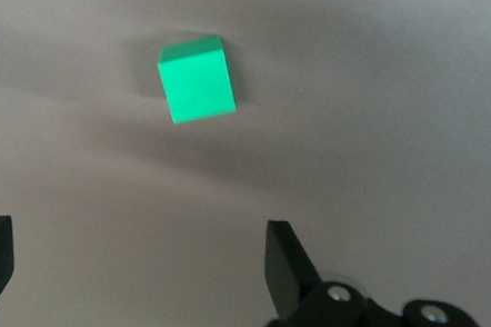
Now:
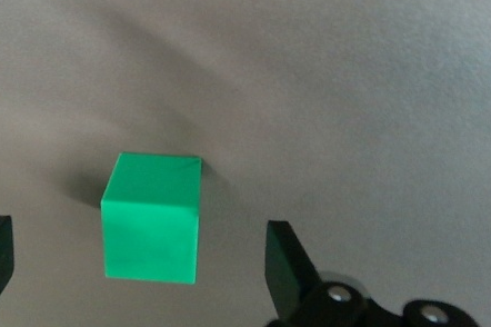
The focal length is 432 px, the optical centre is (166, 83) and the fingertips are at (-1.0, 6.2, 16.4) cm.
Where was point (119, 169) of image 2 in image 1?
[164, 51]
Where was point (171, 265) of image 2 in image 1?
[216, 98]
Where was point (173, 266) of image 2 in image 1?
[218, 99]
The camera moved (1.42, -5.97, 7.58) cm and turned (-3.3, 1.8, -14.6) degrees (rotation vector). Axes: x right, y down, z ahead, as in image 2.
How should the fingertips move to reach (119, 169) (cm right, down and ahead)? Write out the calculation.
Same point in image 1: (164, 51)
Lens distortion: small
Without the rotation = (164, 51) rotated by (3.3, -1.8, 14.6) degrees = (162, 25)
Disparity in y = 25 - 169 = -144 px
Pixels from centre = 25 - 83 = -58 px
Depth = (focal length × move down - pixels from centre × move ahead) / disparity = (432 × (-5.97) - (-58) × 7.58) / (-144) = (-2579.04 - (-439.64)) / (-144) = -2139.4 / (-144) = 14.9 cm
Right of the camera = (x - centre x) × depth / focal length = (119 - 166) × 14.9 / 432 = -1.6 cm
Down from the camera = (y - centre y) × depth / focal length = (169 - 83) × 14.9 / 432 = 3.0 cm
Offset = (right, down, depth) - fingertips = (-1.6, 3.0, 14.9) - (-1.0, 6.2, 16.4) = (-0.6, -3.2, -1.5) cm
Would the fingertips close on that exact spot? no
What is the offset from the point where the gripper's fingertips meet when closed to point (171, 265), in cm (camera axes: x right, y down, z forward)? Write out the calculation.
Same point in image 1: (216, 98)
Lens distortion: small
Without the rotation = (216, 98) rotated by (3.3, -1.8, 14.6) degrees = (200, 84)
Disparity in y = 84 - 265 = -181 px
Pixels from centre = 84 - 83 = 1 px
Depth = (focal length × move down - pixels from centre × move ahead) / disparity = (432 × (-5.97) - 1 × 7.58) / (-181) = (-2579.04 - 7.58) / (-181) = -2586.62 / (-181) = 14.3 cm
Right of the camera = (x - centre x) × depth / focal length = (171 - 166) × 14.3 / 432 = 0.2 cm
Down from the camera = (y - centre y) × depth / focal length = (265 - 83) × 14.3 / 432 = 6.0 cm
Offset = (right, down, depth) - fingertips = (0.2, 6.0, 14.3) - (-1.0, 6.2, 16.4) = (1.2, -0.2, -2.1) cm
Would the fingertips close on that exact spot? yes
